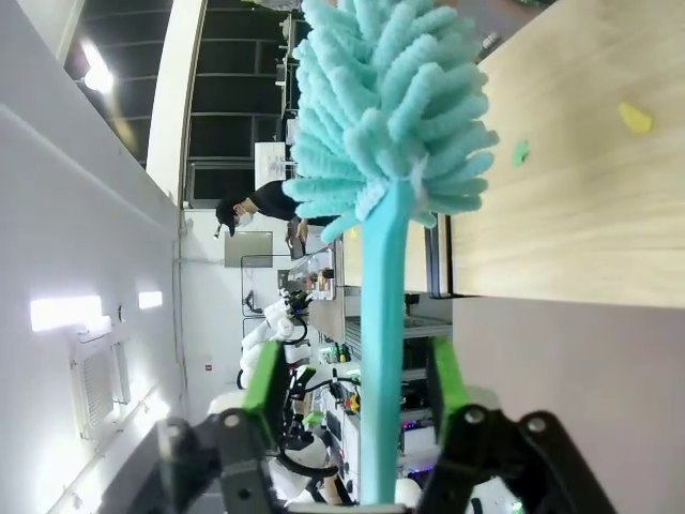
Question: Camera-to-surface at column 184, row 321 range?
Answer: Approximately 5.61 meters

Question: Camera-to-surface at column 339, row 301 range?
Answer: Approximately 2.18 meters

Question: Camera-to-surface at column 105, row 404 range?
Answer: Approximately 2.48 meters

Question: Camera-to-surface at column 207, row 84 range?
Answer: Approximately 5.09 meters

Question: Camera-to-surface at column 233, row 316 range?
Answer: Approximately 5.76 meters

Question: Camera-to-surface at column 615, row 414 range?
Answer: Approximately 0.47 meters

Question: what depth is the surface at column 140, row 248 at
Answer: Approximately 3.75 meters

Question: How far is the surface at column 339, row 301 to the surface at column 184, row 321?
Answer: Approximately 4.26 meters

